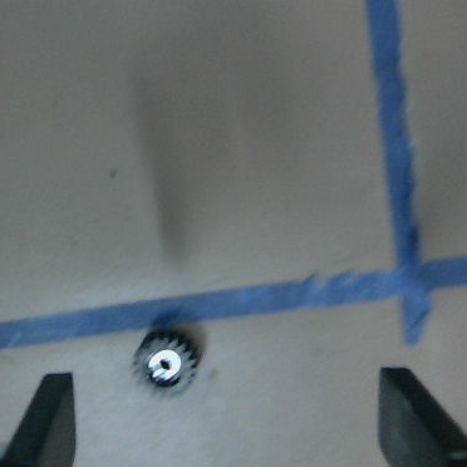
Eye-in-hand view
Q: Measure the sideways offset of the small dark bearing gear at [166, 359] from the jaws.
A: Should be 1.8 centimeters to the left.
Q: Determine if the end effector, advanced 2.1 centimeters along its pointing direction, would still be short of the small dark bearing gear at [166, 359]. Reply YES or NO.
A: YES.
